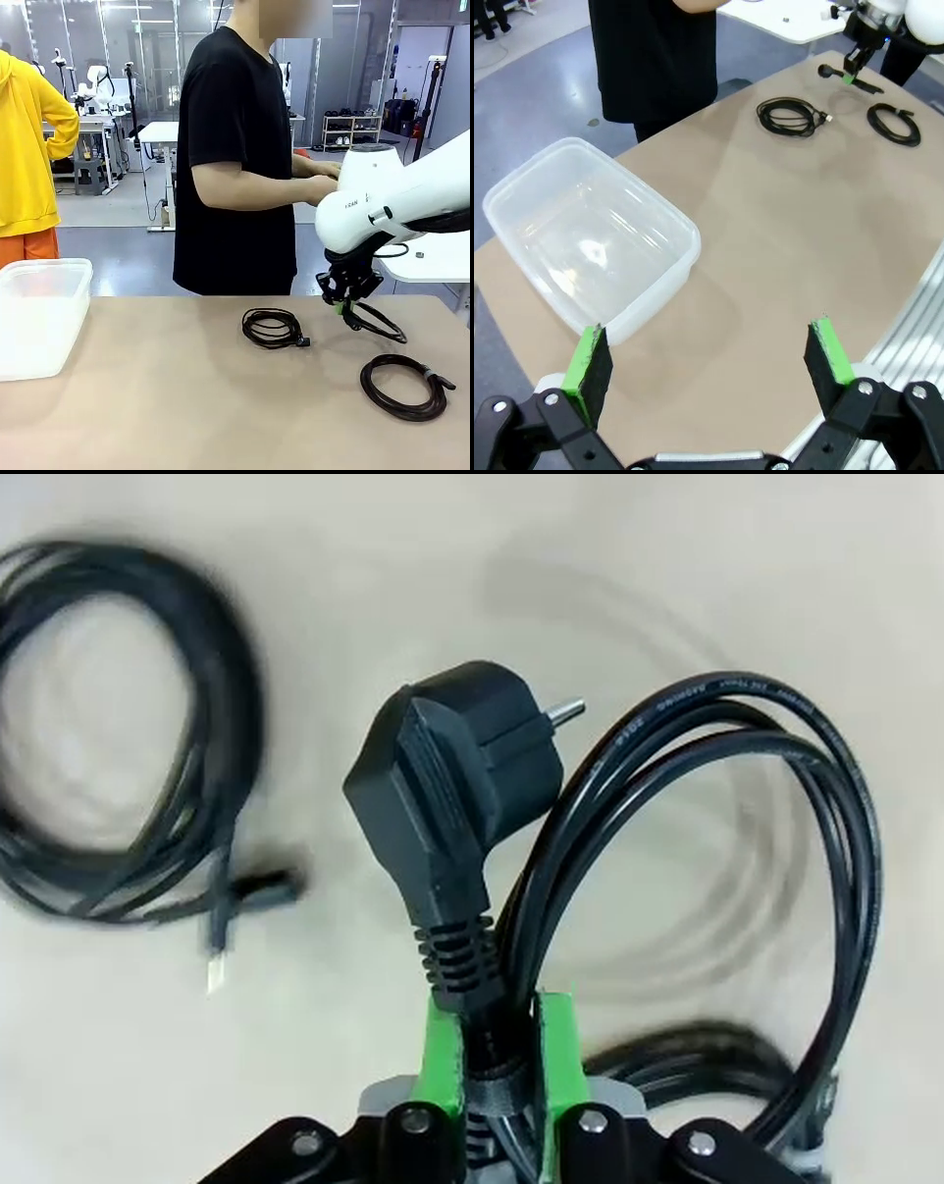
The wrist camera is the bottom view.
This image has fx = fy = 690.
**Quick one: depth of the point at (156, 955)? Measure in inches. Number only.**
9.7

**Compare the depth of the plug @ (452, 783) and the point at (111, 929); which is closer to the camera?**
plug @ (452, 783)

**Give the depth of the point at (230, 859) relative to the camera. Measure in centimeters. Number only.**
23.6

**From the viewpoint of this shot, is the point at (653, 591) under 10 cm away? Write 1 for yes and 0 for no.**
0

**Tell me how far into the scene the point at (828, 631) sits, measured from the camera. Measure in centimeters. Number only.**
22.2

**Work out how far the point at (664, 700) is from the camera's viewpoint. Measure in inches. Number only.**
5.6

